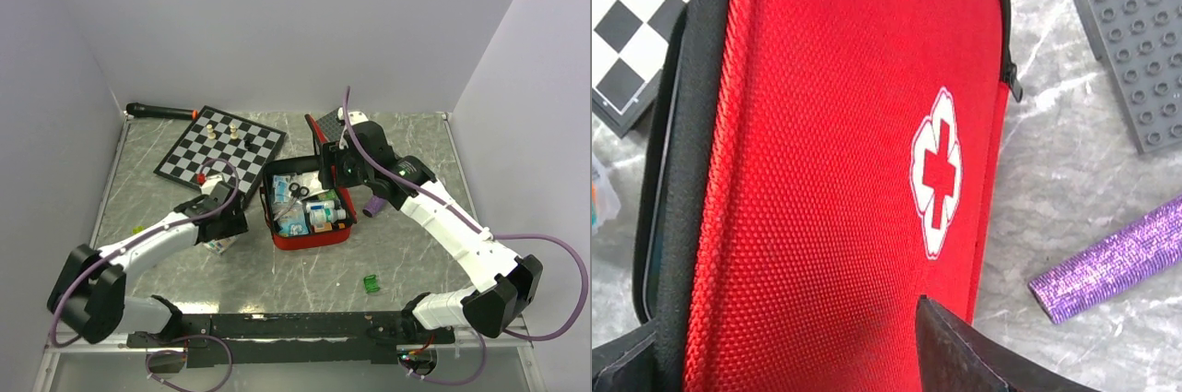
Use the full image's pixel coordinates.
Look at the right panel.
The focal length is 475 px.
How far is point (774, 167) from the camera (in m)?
0.112
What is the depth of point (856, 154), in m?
0.144
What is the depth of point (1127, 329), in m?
0.358
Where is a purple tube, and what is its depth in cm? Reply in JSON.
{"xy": [1127, 253], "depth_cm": 32.6}
